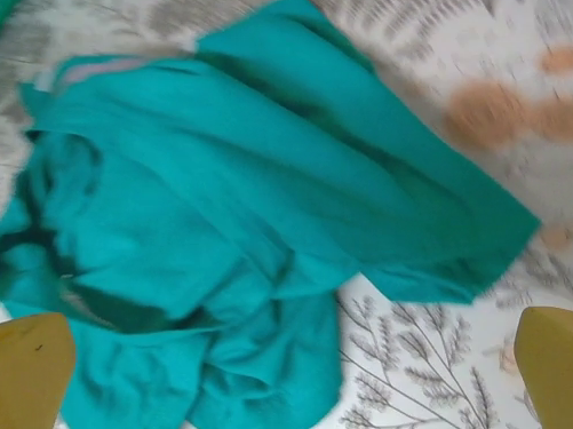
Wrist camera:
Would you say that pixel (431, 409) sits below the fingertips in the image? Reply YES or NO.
YES.
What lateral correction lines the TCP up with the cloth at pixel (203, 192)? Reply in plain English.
For the fingers to line up with the cloth at pixel (203, 192), the hand should shift 4.6 cm to the left.
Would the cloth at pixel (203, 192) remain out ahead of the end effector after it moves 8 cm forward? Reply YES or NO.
YES
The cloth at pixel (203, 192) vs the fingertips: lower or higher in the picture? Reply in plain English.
In the picture, the cloth at pixel (203, 192) appears higher than the fingertips.
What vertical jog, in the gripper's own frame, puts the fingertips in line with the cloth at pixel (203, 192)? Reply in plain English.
The up/down offset of the cloth at pixel (203, 192) from the tool axis, in gripper coordinates, is 4.5 cm down.
